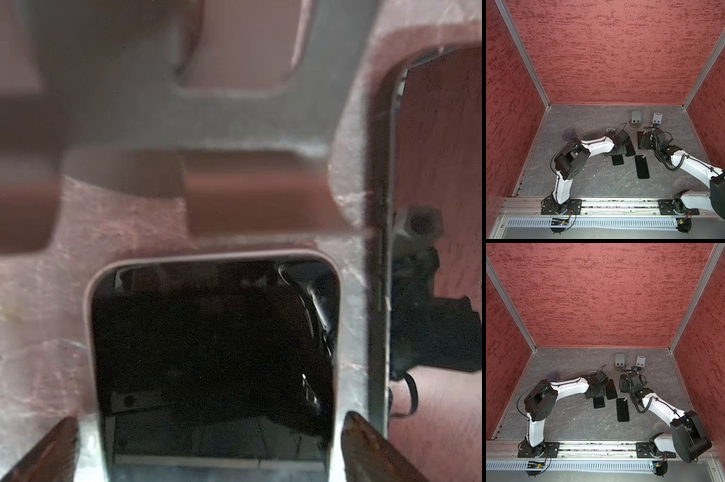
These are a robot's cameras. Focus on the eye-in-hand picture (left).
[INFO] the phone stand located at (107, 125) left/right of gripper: Left.
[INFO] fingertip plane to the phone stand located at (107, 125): 3 centimetres.
